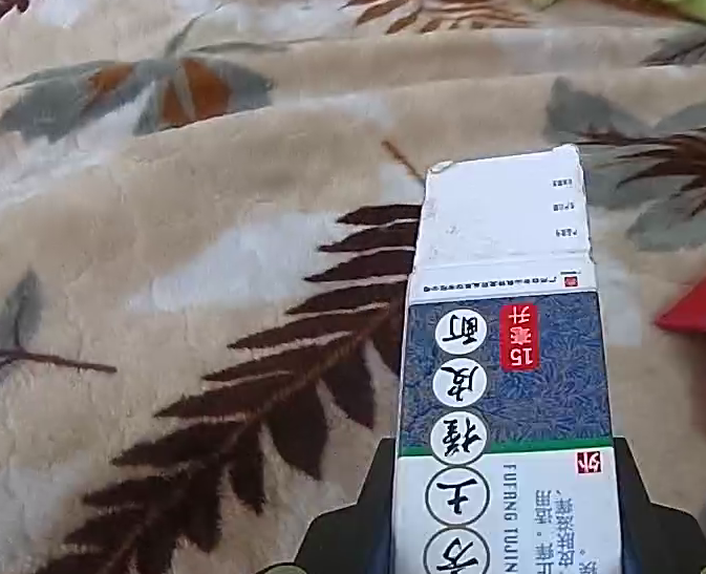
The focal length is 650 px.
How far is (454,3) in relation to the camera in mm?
347

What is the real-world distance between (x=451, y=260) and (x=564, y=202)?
0.084ft

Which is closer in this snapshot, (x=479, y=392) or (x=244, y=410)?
(x=479, y=392)

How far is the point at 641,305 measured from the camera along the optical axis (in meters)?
0.209

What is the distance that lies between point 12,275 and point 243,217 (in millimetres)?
86

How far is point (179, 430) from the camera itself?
17.2 cm

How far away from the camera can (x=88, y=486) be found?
159 mm

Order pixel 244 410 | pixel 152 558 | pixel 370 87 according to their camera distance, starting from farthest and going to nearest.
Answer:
pixel 370 87 > pixel 244 410 > pixel 152 558

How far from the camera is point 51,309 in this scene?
0.641 ft

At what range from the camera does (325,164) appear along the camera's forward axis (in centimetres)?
24.0

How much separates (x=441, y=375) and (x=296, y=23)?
0.896ft

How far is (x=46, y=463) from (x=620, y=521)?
0.489 feet

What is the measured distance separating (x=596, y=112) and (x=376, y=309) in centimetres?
16.0

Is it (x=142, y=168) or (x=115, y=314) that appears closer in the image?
(x=115, y=314)

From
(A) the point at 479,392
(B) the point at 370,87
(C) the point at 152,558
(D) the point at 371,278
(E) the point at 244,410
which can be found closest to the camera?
(A) the point at 479,392

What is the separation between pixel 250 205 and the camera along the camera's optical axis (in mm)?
225

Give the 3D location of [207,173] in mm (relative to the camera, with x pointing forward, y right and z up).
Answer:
(228, -54, 40)

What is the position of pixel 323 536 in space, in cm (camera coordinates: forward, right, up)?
(9.2, -0.6, -3.7)

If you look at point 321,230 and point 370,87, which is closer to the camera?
point 321,230

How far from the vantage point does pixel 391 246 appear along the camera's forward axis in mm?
219

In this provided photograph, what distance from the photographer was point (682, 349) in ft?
0.648

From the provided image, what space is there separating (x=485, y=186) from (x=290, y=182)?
0.117m

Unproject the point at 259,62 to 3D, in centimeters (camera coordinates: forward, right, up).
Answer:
(28.3, -4.6, 10.1)
